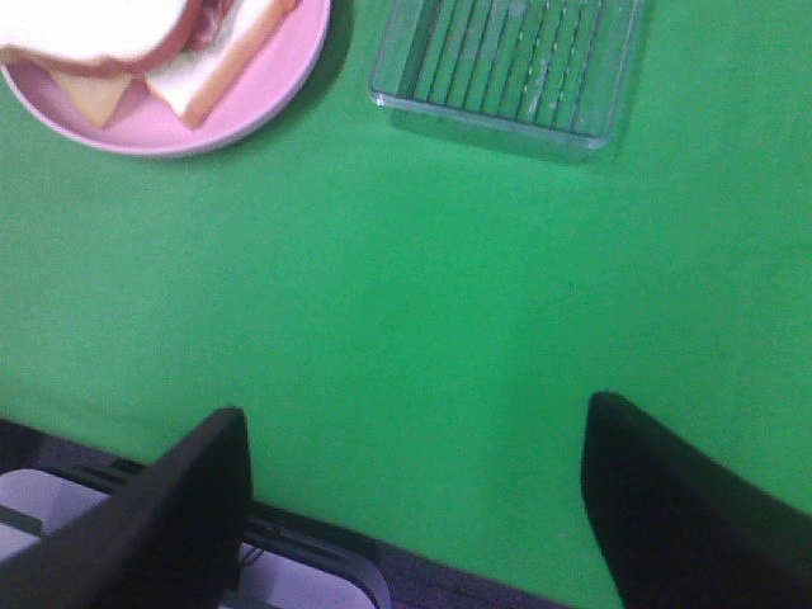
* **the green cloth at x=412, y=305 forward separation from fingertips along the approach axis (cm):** 23
